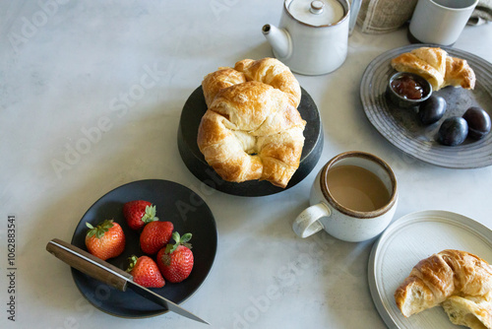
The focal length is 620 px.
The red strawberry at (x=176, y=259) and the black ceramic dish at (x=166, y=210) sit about 3.2in from each other.
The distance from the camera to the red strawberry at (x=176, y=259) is 25.9in.
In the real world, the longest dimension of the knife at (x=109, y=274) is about 7.3in.
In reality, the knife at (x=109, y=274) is 0.8in wide.
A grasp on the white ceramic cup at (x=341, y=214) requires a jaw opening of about 3.7in.
